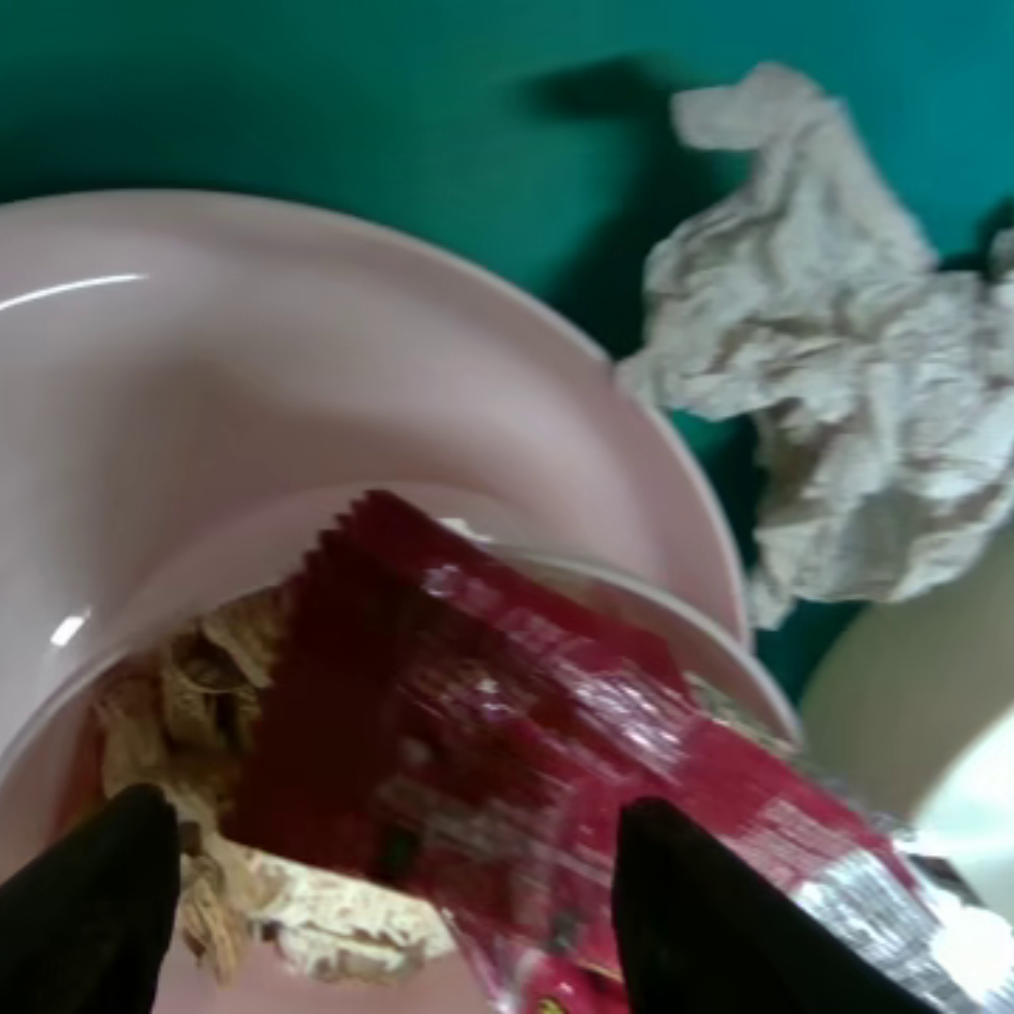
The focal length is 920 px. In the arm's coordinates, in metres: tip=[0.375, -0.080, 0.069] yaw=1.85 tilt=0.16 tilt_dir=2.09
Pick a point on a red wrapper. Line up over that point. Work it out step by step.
Red wrapper: pixel (483, 714)
Where the gripper would land: (390, 834)
Error right in the image ≈ 0.011 m
Error up in the image ≈ 0.012 m
Image right, in the arm's axes = (cos(yaw), sin(yaw)) = (cos(1.85), sin(1.85)) = (-0.276, 0.961)
Image up, in the arm's axes = (-sin(yaw), cos(yaw)) = (-0.961, -0.276)
Move = error right * image right + error up * image up = 0.011 * (-0.276, 0.961) + 0.012 * (-0.961, -0.276) = (-0.015, 0.007) m
Goal = tip + move = (0.375, -0.080) + (-0.015, 0.007) = (0.360, -0.073) m
Length of the move = sqrt((-0.015)^2 + 0.007^2) = 0.017 m
Lined up before the move (within 0.02 m)? 0.017 < 0.02, so yes
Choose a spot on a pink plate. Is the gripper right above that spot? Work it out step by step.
Pink plate: pixel (80, 376)
Where the gripper would land: (390, 834)
Error right in the image ≈ -0.036 m
Error up in the image ≈ 0.033 m
Image right, in the arm's axes = (cos(yaw), sin(yaw)) = (cos(1.85), sin(1.85)) = (-0.276, 0.961)
Image up, in the arm's axes = (-sin(yaw), cos(yaw)) = (-0.961, -0.276)
Move = error right * image right + error up * image up = -0.036 * (-0.276, 0.961) + 0.033 * (-0.961, -0.276) = (-0.022, -0.044) m
Goal = tip + move = (0.375, -0.080) + (-0.022, -0.044) = (0.353, -0.124) m
Length of the move = sqrt((-0.022)^2 + (-0.044)^2) = 0.049 m
Lined up (within 0.02 m)? 0.049 >= 0.02, so no
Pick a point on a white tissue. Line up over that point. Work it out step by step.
White tissue: pixel (888, 361)
Where the gripper would land: (390, 834)
Error right in the image ≈ 0.075 m
Error up in the image ≈ 0.038 m
Image right, in the arm's axes = (cos(yaw), sin(yaw)) = (cos(1.85), sin(1.85)) = (-0.276, 0.961)
Image up, in the arm's axes = (-sin(yaw), cos(yaw)) = (-0.961, -0.276)
Move = error right * image right + error up * image up = 0.075 * (-0.276, 0.961) + 0.038 * (-0.961, -0.276) = (-0.057, 0.062) m
Goal = tip + move = (0.375, -0.080) + (-0.057, 0.062) = (0.318, -0.018) m
Length of the move = sqrt((-0.057)^2 + 0.062^2) = 0.084 m
Lined up before the move (within 0.02 m)? 0.084 >= 0.02, so no
